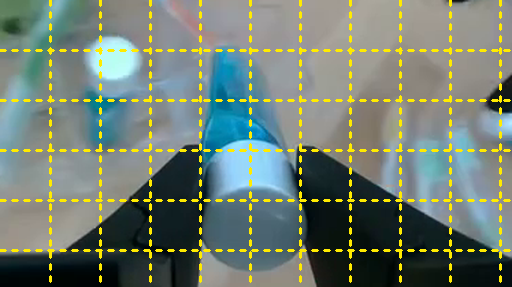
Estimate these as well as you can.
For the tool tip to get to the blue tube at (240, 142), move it 0.003 m left, 0.009 m up and 0.007 m back.
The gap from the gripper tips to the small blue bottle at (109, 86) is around 0.101 m.
